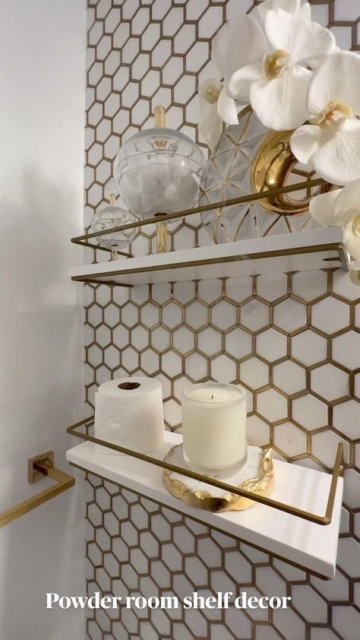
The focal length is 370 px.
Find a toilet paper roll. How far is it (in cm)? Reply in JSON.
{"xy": [130, 414], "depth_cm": 59.0}
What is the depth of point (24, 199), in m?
0.709
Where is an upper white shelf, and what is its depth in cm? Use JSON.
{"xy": [226, 261], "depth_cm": 45.6}
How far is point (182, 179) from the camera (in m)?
0.538
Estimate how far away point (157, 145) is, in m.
0.537
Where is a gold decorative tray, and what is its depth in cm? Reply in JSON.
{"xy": [216, 495], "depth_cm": 49.1}
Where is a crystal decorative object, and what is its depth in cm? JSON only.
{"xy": [255, 174], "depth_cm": 48.0}
